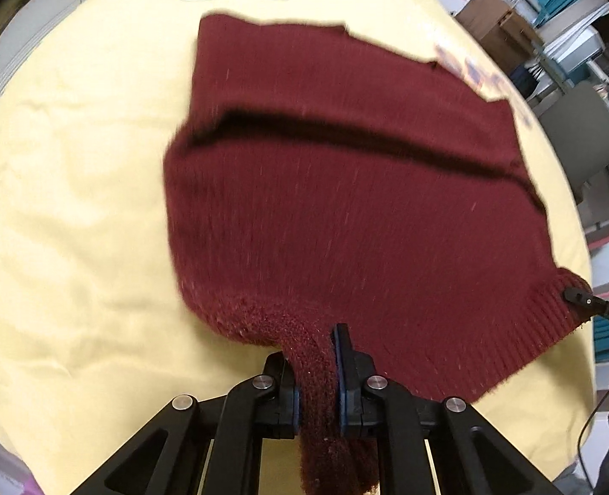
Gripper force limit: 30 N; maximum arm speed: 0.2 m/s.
Camera distance of point column 497, row 315?
=> 8.2 inches
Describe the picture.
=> A black gripper holds part of a dark red knit garment spread on a pale yellow cloth, with another dark gripper tip at its right edge and clutter in the background.
From where the camera sits, does the maroon knit sweater @ column 349, row 214 lie nearer than point column 398, row 92?
=> yes
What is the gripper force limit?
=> 30 N
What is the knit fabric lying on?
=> A pale yellow cloth
